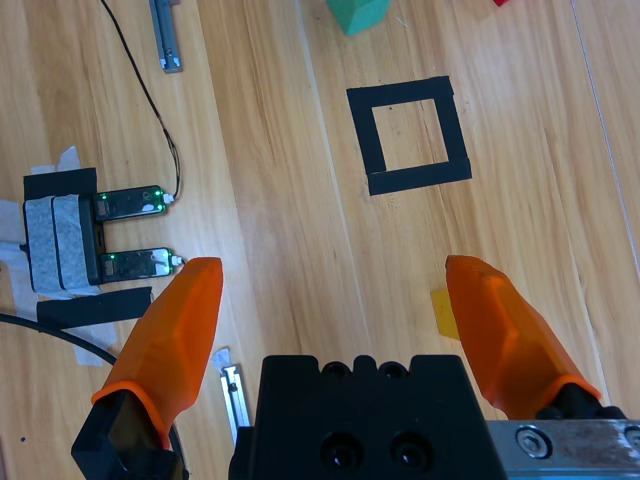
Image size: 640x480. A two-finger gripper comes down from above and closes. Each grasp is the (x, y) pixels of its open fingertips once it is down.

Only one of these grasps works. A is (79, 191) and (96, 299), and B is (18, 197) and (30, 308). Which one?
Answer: A

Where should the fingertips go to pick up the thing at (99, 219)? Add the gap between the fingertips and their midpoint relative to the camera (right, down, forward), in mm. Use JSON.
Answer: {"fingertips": [[102, 185], [116, 293]], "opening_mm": 90, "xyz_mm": [-172, -8, 319]}

